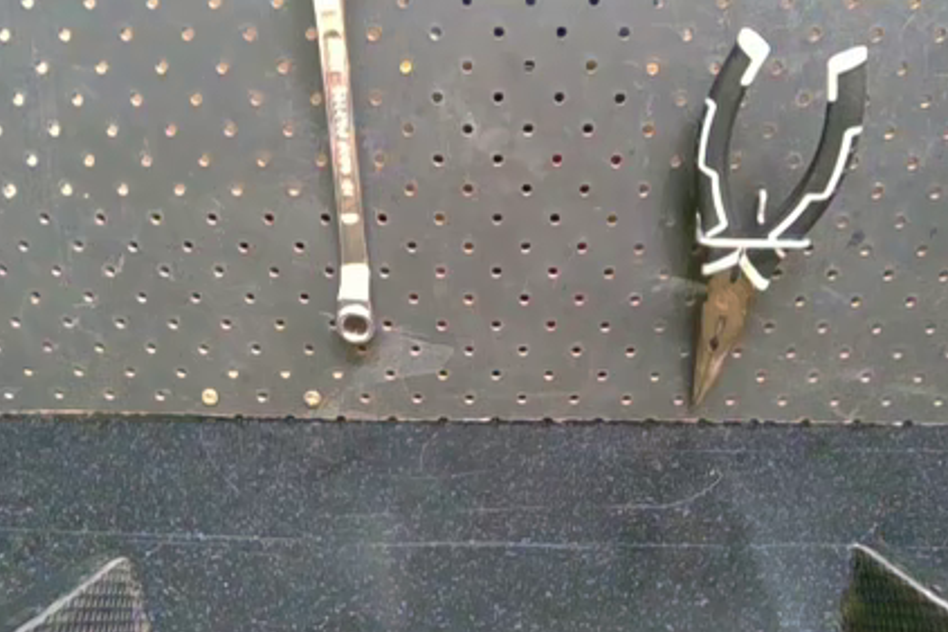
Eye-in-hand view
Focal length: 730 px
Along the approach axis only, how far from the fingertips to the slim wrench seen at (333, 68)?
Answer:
9.2 in
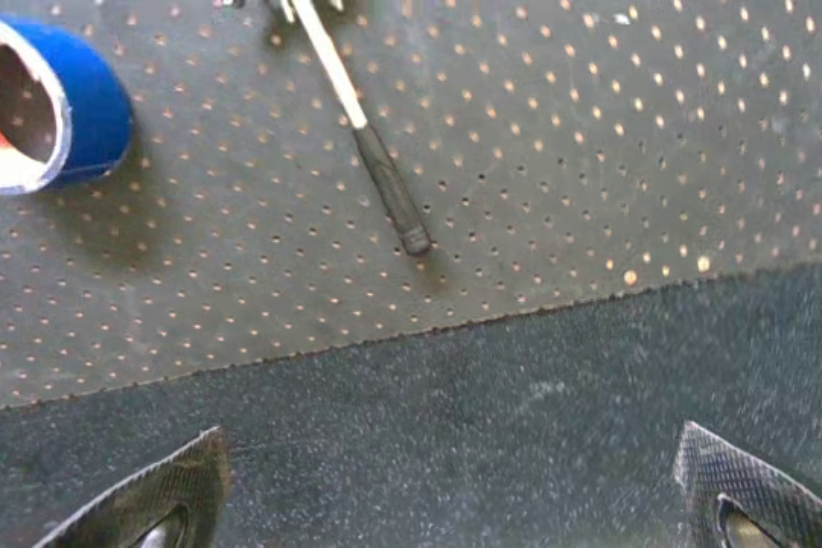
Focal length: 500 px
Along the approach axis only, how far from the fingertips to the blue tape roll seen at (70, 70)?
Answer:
7.9 in
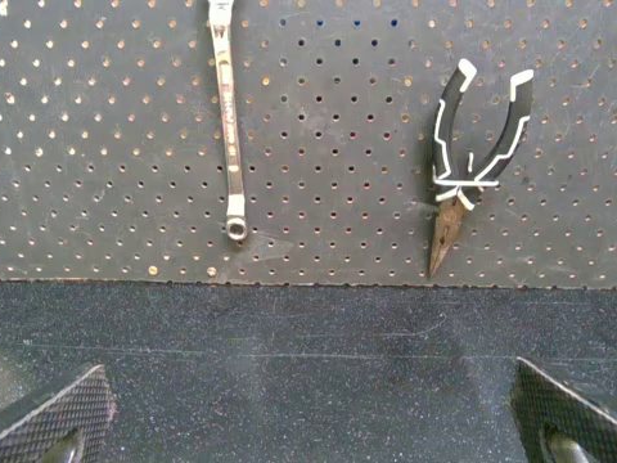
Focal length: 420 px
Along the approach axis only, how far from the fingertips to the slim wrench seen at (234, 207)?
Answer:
9.1 in
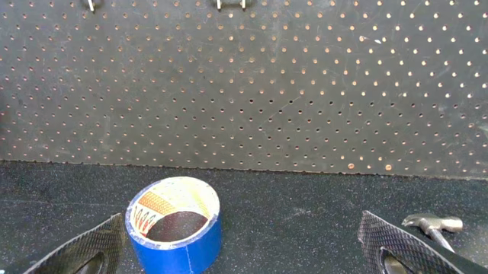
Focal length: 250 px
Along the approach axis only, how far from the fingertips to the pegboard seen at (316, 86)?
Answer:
9.4 in
